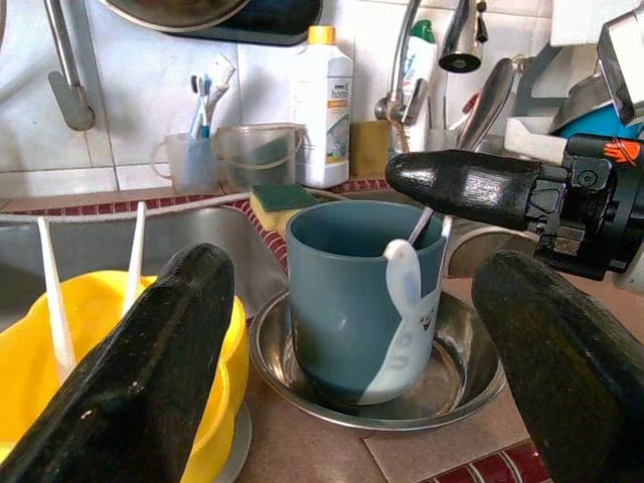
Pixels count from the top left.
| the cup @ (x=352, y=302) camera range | 20 centimetres |
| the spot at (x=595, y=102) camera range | 67 centimetres |
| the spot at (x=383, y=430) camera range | 18 centimetres |
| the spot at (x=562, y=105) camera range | 75 centimetres |
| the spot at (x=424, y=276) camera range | 19 centimetres |
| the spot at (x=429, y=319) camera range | 21 centimetres |
